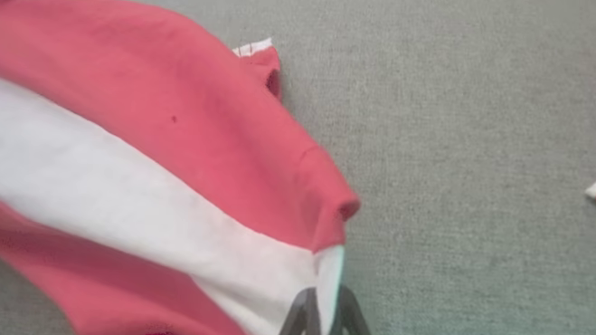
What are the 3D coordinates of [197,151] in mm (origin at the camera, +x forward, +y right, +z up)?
(154, -33, 5)

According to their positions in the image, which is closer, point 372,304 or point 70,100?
point 372,304

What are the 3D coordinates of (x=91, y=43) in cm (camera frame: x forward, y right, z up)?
(20.7, -8.7, 5.1)

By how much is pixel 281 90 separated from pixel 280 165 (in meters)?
0.100

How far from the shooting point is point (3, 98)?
17.2cm

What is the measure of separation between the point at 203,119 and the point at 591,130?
6.03 inches

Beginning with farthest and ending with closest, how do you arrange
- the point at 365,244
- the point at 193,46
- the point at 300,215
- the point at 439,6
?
the point at 439,6, the point at 193,46, the point at 365,244, the point at 300,215

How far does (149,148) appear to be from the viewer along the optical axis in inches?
6.12

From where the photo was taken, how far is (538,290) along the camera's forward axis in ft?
0.426

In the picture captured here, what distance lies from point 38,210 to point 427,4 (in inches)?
9.84

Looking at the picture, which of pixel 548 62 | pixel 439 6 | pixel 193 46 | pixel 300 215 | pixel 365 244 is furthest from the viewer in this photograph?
pixel 439 6

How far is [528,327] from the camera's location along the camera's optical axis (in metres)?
0.122

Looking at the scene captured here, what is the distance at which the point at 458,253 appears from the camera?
5.63 inches

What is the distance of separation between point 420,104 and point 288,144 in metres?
0.093

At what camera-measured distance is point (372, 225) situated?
6.08 inches

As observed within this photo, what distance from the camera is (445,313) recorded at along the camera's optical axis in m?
0.128

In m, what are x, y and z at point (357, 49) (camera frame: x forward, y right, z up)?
(0.250, 0.032, 0.060)

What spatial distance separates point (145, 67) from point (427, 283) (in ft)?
0.447

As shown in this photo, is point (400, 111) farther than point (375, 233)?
Yes

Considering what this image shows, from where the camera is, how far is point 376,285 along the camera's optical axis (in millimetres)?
137

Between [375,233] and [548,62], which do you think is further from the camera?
[548,62]

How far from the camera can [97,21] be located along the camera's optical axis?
8.42 inches

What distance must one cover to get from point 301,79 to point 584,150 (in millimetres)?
129
